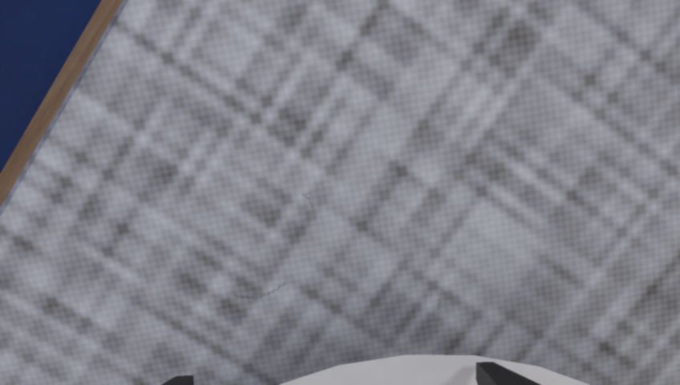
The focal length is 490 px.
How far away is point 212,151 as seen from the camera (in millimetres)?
130

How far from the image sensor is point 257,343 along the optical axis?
0.140m

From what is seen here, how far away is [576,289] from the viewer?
0.460 feet

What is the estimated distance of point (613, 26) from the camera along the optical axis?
0.416 ft

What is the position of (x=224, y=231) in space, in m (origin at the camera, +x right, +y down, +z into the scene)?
(-0.032, 0.011, 0.134)

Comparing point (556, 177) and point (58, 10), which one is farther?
point (58, 10)

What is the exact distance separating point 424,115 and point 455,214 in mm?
29

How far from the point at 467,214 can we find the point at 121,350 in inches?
4.15

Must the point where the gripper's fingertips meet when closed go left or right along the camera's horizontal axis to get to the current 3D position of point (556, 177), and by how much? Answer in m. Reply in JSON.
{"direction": "right", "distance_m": 0.061}

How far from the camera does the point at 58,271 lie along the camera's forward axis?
0.442 feet

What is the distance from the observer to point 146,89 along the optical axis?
0.126 metres

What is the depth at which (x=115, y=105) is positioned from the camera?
12.7 centimetres

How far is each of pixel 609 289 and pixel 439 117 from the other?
7.1cm

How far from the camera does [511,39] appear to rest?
127mm

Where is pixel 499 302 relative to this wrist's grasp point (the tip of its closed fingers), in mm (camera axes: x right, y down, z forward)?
(47, -13, 22)

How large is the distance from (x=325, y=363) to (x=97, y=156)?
0.086m

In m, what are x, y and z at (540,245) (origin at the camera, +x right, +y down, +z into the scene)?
(0.057, 0.015, 0.137)

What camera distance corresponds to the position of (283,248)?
5.33 inches

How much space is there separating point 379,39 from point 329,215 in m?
0.048

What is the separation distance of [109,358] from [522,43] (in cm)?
14.3

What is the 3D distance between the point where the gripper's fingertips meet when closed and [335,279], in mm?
28

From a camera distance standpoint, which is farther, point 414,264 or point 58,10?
point 58,10

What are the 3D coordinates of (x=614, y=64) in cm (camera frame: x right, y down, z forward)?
(7.2, -3.4, 12.9)
